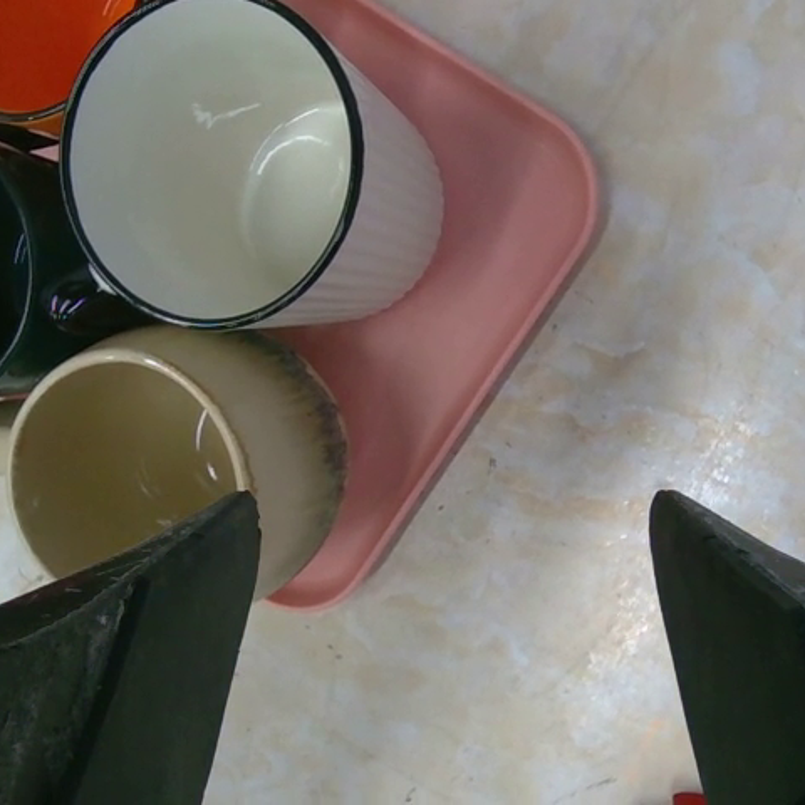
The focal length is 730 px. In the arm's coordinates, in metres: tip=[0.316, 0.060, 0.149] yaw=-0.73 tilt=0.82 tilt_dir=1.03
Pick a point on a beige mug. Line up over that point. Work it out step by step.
Beige mug: pixel (178, 418)
Where the gripper would land: (527, 435)
Gap right in the image: about -0.121 m
Gap up in the image: about 0.007 m
Image right, in the arm's axes = (cos(yaw), sin(yaw)) = (cos(-0.73), sin(-0.73)) = (0.745, -0.667)
Image up, in the arm's axes = (-sin(yaw), cos(yaw)) = (0.667, 0.745)
Move = gap right * image right + gap up * image up = -0.121 * (0.745, -0.667) + 0.007 * (0.667, 0.745) = (-0.085, 0.086) m
New position = tip + move = (0.316, 0.060) + (-0.085, 0.086) = (0.231, 0.146) m
Distance to move = sqrt((-0.085)^2 + 0.086^2) = 0.121 m
Lined up before the move (within 0.02 m)? 0.121 >= 0.02, so no
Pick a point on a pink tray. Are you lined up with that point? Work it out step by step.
Pink tray: pixel (411, 364)
Where the gripper would land: (527, 435)
Gap right in the image: about -0.046 m
Gap up in the image: about 0.027 m
Image right, in the arm's axes = (cos(yaw), sin(yaw)) = (cos(-0.73), sin(-0.73)) = (0.745, -0.667)
Image up, in the arm's axes = (-sin(yaw), cos(yaw)) = (0.667, 0.745)
Move = gap right * image right + gap up * image up = -0.046 * (0.745, -0.667) + 0.027 * (0.667, 0.745) = (-0.016, 0.051) m
New position = tip + move = (0.316, 0.060) + (-0.016, 0.051) = (0.300, 0.111) m
Distance to move = sqrt((-0.016)^2 + 0.051^2) = 0.053 m
Lined up (within 0.02 m)? 0.053 >= 0.02, so no
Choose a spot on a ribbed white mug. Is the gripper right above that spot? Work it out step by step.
Ribbed white mug: pixel (252, 185)
Where the gripper would land: (527, 435)
Gap right in the image: about -0.112 m
Gap up in the image: about 0.098 m
Image right, in the arm's axes = (cos(yaw), sin(yaw)) = (cos(-0.73), sin(-0.73)) = (0.745, -0.667)
Image up, in the arm's axes = (-sin(yaw), cos(yaw)) = (0.667, 0.745)
Move = gap right * image right + gap up * image up = -0.112 * (0.745, -0.667) + 0.098 * (0.667, 0.745) = (-0.018, 0.148) m
New position = tip + move = (0.316, 0.060) + (-0.018, 0.148) = (0.298, 0.208) m
Distance to move = sqrt((-0.018)^2 + 0.148^2) = 0.149 m
Lined up (within 0.02 m)? 0.149 >= 0.02, so no
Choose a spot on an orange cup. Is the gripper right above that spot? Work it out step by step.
Orange cup: pixel (0, 49)
Where the gripper would land: (527, 435)
Gap right in the image: about -0.162 m
Gap up in the image: about 0.127 m
Image right, in the arm's axes = (cos(yaw), sin(yaw)) = (cos(-0.73), sin(-0.73)) = (0.745, -0.667)
Image up, in the arm's axes = (-sin(yaw), cos(yaw)) = (0.667, 0.745)
Move = gap right * image right + gap up * image up = -0.162 * (0.745, -0.667) + 0.127 * (0.667, 0.745) = (-0.036, 0.203) m
New position = tip + move = (0.316, 0.060) + (-0.036, 0.203) = (0.280, 0.263) m
Distance to move = sqrt((-0.036)^2 + 0.203^2) = 0.206 m
Lined up (within 0.02 m)? 0.206 >= 0.02, so no
